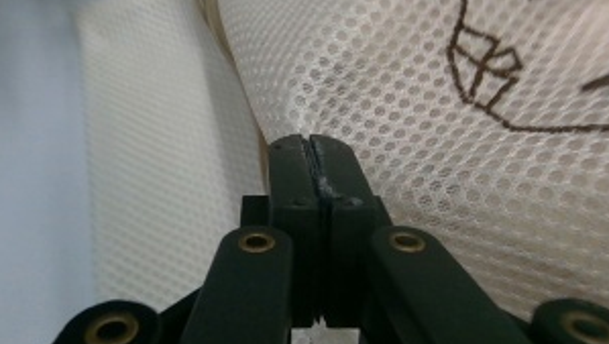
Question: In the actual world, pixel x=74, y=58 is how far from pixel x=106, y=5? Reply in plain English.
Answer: From pixel x=74, y=58 to pixel x=106, y=5 it is 3.8 centimeters.

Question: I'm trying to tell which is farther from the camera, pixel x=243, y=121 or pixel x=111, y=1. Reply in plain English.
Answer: Depth comparison of pixel x=243, y=121 and pixel x=111, y=1: the farther is pixel x=111, y=1.

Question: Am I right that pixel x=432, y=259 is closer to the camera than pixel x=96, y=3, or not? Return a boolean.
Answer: True

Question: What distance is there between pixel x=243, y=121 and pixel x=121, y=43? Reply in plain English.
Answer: A straight line from pixel x=243, y=121 to pixel x=121, y=43 would be 8.4 centimeters long.

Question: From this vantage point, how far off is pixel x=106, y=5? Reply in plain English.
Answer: The camera sees pixel x=106, y=5 at a depth of 23.7 centimeters.

